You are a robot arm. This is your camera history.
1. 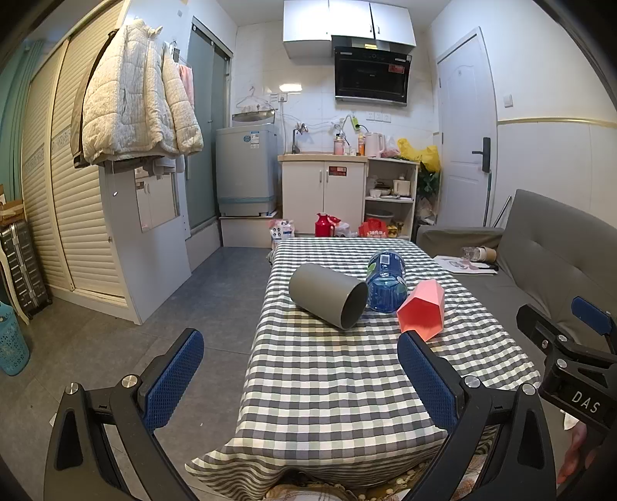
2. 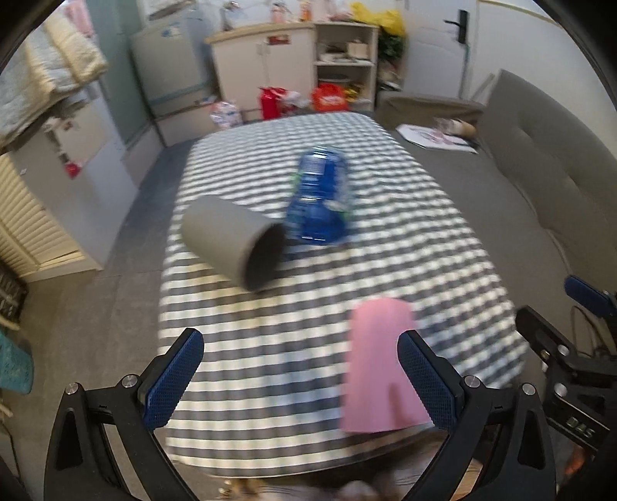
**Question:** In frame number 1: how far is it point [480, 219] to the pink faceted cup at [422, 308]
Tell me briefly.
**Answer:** Approximately 63 inches.

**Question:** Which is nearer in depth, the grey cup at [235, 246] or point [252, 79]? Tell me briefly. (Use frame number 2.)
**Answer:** the grey cup at [235, 246]

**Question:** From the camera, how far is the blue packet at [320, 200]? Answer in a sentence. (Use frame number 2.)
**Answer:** That's 8 inches.

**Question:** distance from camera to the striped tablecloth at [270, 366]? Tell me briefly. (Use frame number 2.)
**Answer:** About 8 inches.

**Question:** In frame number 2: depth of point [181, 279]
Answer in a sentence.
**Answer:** It's roughly 10 inches from the lens.

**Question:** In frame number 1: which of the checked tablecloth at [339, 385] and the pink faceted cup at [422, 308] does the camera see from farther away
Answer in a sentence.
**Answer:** The more distant is the pink faceted cup.

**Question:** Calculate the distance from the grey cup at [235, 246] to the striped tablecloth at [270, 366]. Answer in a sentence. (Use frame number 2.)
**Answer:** That's roughly 4 inches.

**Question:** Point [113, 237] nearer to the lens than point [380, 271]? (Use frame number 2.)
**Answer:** no

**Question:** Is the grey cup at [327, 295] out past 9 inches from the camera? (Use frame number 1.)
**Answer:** yes

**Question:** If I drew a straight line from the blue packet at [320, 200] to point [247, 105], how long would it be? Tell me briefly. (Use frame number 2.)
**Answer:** approx 70 inches

